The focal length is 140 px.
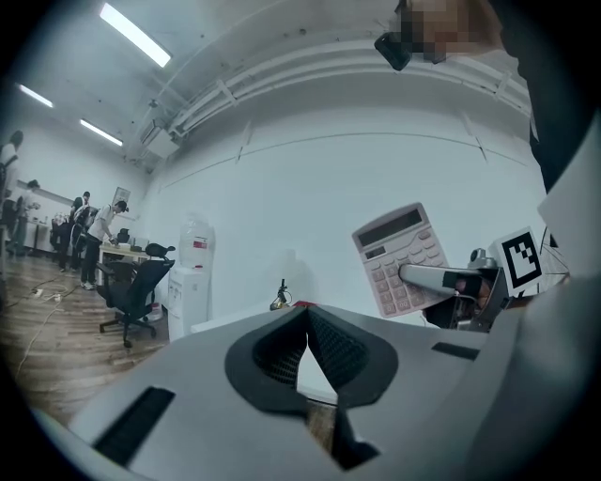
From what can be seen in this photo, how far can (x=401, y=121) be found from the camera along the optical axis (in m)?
0.917

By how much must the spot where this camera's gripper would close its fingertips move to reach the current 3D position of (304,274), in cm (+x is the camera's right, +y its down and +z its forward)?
(1.2, 19.0, 82.5)

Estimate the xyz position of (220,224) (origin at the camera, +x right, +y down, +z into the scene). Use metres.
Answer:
(-0.826, -0.140, 1.319)

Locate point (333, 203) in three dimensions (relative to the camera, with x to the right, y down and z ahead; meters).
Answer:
(0.227, -0.251, 0.973)

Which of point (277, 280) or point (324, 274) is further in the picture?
point (277, 280)

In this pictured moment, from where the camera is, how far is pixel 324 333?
0.082 meters

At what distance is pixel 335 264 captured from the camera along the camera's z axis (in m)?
0.884

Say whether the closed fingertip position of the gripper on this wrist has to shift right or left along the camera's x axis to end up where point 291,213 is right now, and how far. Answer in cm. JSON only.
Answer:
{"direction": "left", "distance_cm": 8.5}

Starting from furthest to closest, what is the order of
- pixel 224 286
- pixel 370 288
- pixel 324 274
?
pixel 224 286 > pixel 324 274 > pixel 370 288

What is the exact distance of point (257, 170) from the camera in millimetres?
1300

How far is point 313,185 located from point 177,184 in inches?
98.69

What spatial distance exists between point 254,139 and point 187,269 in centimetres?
158.6

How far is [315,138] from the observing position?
1158mm

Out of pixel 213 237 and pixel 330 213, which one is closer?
pixel 330 213

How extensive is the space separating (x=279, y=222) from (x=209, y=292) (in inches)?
38.76

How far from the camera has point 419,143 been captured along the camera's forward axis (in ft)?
2.732

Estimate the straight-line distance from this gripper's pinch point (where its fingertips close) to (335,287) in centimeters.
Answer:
81.2

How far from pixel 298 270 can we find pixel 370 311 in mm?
532

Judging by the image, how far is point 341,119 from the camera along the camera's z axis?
3.671 feet

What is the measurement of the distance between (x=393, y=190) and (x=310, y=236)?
2.194 ft

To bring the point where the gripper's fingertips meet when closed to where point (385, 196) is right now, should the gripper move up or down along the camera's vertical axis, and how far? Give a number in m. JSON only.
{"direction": "up", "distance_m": 0.338}

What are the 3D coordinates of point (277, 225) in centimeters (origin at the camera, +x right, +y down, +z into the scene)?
(-18.8, -10.0, 108.5)

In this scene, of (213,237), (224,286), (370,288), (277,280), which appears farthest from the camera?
(213,237)

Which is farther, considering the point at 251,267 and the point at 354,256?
the point at 251,267

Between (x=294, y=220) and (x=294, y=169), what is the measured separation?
47.2 centimetres

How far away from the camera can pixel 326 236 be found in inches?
37.10

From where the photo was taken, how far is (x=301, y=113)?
130.6 centimetres
